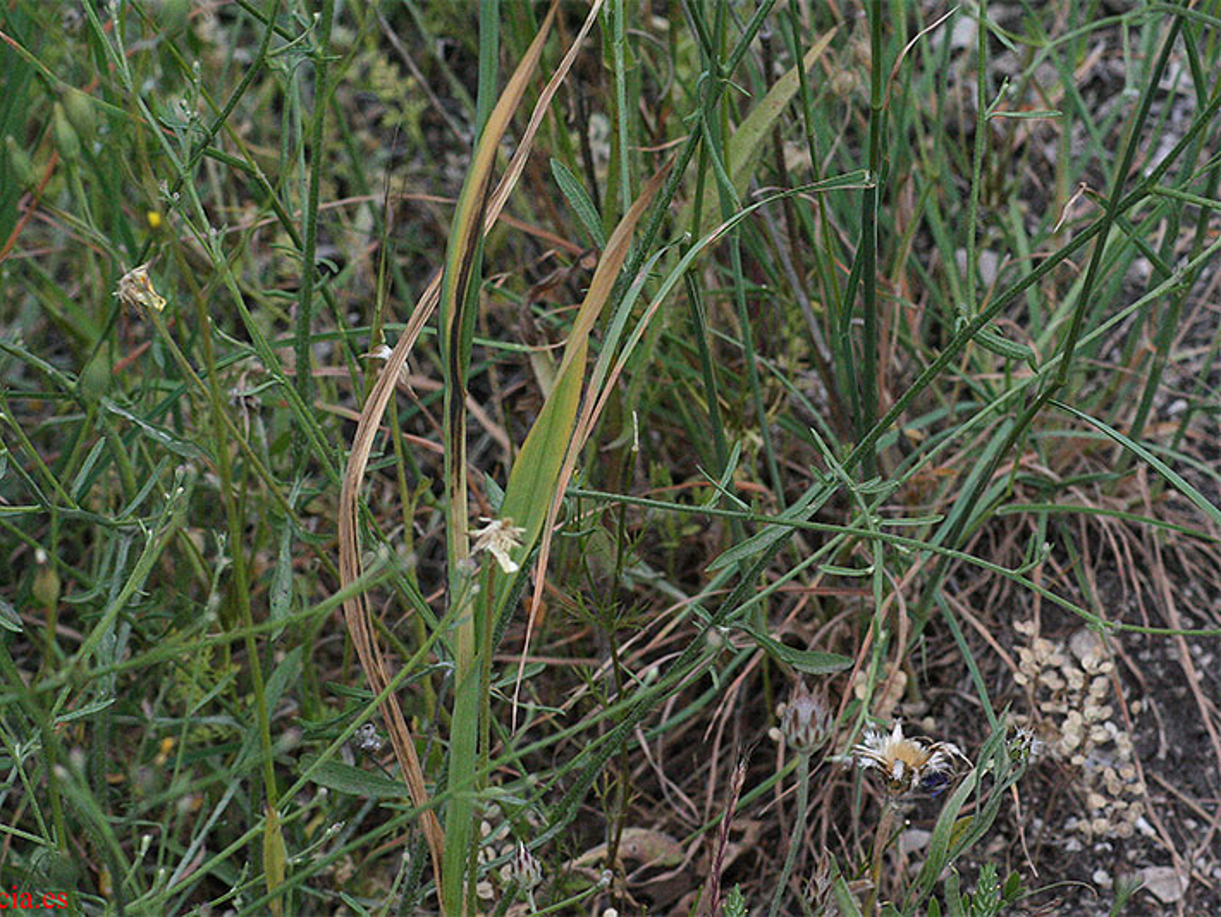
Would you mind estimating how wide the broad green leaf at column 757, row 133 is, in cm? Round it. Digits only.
1

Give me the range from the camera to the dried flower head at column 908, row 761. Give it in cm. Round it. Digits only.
54

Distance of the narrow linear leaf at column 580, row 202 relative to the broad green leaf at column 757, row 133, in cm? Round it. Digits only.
9

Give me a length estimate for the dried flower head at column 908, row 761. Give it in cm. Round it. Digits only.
3

